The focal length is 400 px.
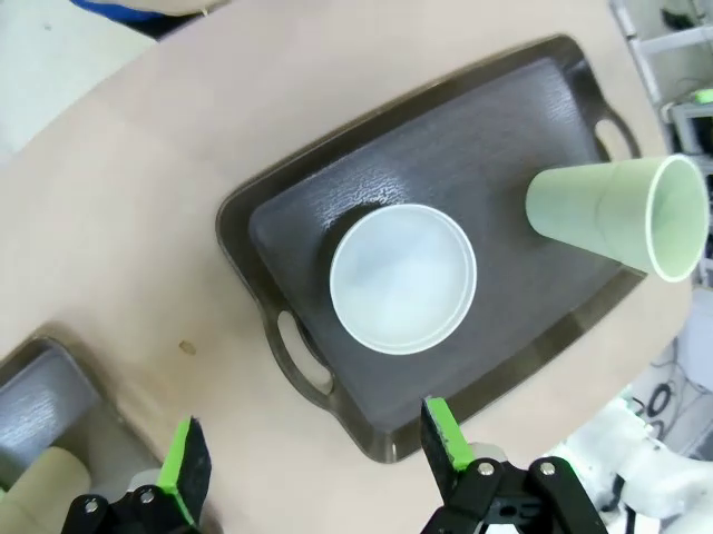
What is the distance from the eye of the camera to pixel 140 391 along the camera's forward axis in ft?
1.095

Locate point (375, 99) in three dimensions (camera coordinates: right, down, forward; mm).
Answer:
(24, -149, 319)

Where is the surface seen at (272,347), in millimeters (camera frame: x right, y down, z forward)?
(-59, 57, 310)

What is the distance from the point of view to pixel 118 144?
0.288m

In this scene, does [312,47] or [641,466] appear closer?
[312,47]

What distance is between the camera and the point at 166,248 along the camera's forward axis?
314mm

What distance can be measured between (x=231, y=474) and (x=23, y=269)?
0.943 feet

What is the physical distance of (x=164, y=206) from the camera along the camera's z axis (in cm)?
30.7

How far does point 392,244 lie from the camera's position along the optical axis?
336mm

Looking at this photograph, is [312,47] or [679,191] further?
[312,47]

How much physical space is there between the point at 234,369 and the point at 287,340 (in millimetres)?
57

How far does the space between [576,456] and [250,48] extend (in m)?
0.740

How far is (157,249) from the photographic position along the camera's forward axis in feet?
1.026

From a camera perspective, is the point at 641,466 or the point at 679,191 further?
the point at 641,466

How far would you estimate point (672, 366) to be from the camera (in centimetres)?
167.5

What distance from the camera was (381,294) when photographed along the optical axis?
1.108 ft

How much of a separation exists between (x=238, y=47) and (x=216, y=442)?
14.18 inches
